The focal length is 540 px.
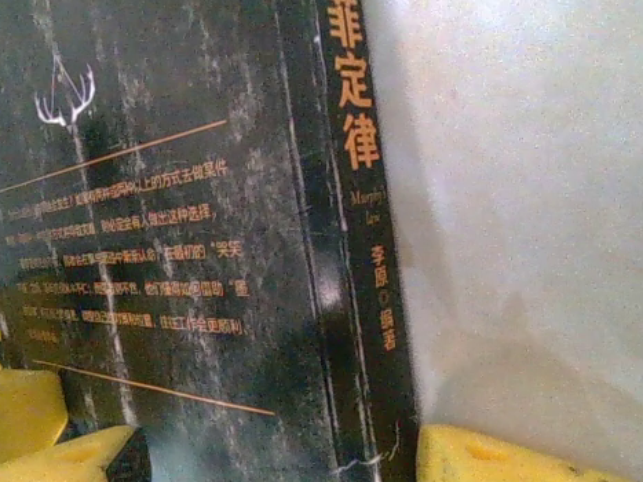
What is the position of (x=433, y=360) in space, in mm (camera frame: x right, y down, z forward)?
(19, 20, 92)

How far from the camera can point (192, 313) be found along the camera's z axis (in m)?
0.10

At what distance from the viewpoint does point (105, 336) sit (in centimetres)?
12.5

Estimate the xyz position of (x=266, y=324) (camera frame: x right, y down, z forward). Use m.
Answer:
(-0.009, 0.014, 0.090)

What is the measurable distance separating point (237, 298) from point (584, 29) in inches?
2.52

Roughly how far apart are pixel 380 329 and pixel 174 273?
0.04 m

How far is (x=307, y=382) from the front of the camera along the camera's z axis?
0.283 ft

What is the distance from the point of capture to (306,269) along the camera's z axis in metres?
0.08

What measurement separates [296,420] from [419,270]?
0.03 metres

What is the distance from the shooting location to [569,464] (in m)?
0.08

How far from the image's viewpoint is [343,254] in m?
0.08

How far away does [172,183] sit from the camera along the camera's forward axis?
98 millimetres

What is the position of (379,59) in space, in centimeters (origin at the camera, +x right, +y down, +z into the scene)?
(0.9, -2.9, 8.9)

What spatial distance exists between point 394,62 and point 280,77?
2.0 cm

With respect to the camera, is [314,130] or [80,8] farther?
[80,8]

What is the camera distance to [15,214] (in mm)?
144

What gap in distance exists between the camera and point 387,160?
0.299ft

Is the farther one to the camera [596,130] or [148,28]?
[148,28]

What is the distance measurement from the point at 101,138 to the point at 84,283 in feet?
0.12

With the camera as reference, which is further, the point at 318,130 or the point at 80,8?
the point at 80,8
